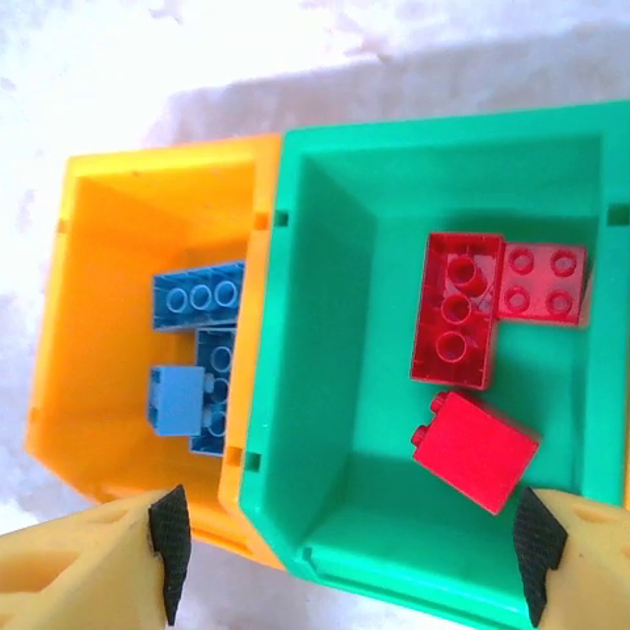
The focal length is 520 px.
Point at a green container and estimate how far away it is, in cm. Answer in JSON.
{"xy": [357, 519], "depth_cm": 23.0}
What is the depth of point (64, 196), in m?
0.241
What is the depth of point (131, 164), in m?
0.227
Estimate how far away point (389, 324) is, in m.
0.251
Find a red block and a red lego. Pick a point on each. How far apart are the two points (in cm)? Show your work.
Red block: at (471, 446), depth: about 19.7 cm
Red lego: at (541, 289), depth: about 20.6 cm
Offset in the image plane: about 6.8 cm
Depth offset = 20.6 - 19.7 = 0.9 cm
Total distance = sqrt(offset in the image plane^2 + depth offset^2) = sqrt(6.8^2 + 0.9^2) = 6.9 cm
